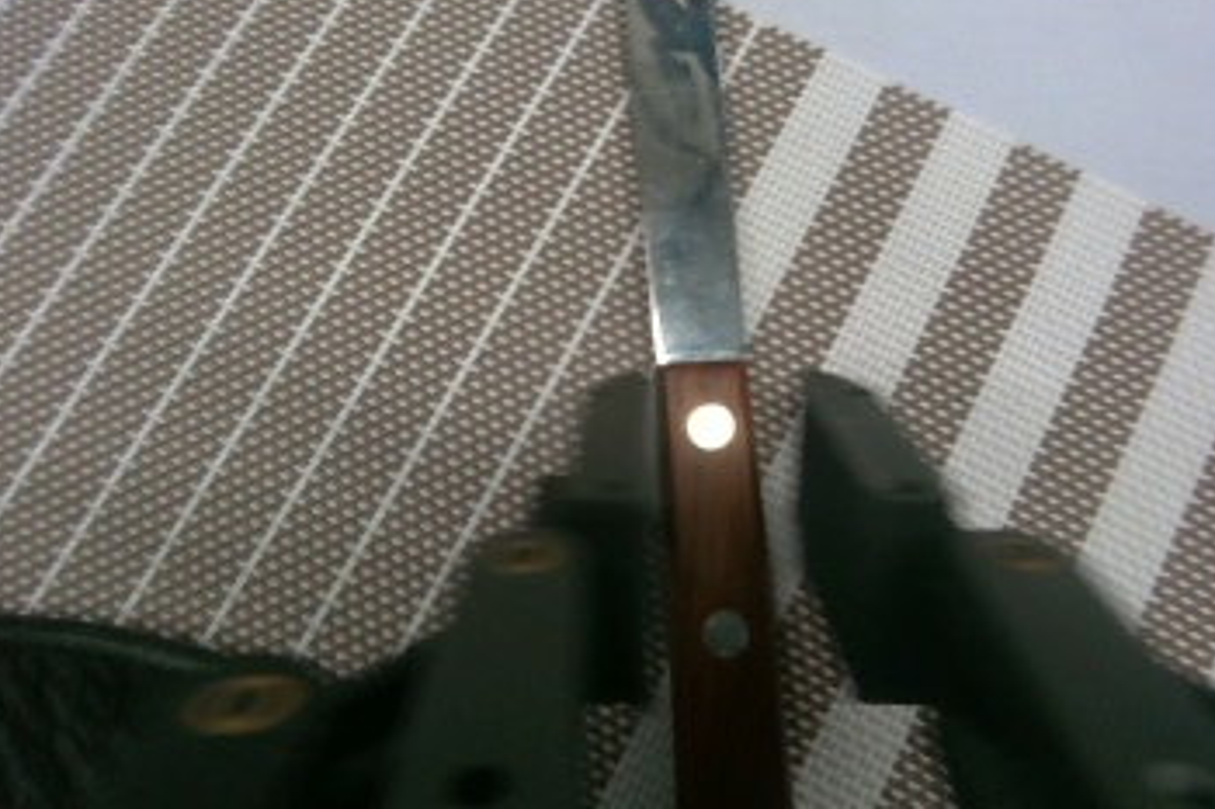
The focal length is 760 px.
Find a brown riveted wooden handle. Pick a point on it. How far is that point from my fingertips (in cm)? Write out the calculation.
Where the fingertips would meet: at (714, 435), depth ≈ 11.2 cm
Brown riveted wooden handle: at (723, 689), depth ≈ 8.1 cm
Forward = object depth - fingertip depth = 8.1 - 11.2 = -3.1 cm
Right of the fingertips ≈ -0.1 cm
Down from the fingertips ≈ 2.6 cm
Straight-line distance = √(forward² + right² + down²) = √((-3.1)² + (-0.1)² + 2.6²) = 4.0 cm
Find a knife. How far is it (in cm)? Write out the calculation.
Position in the image: (720, 595)
Opposite edges: (661, 395), (747, 388)
Span in pixels = √((747 - 661)² + (395 - 388)²) = 86 px
Actual span ≈ 1.0 cm
Distance = focal length · actual span / span in pixels = 760 · 1.0 / 86 = 8.8 cm
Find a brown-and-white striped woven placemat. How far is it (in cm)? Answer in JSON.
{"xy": [286, 293], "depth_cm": 11.7}
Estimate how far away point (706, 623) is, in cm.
8.3
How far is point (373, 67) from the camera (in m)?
0.124
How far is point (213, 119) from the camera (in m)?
0.122
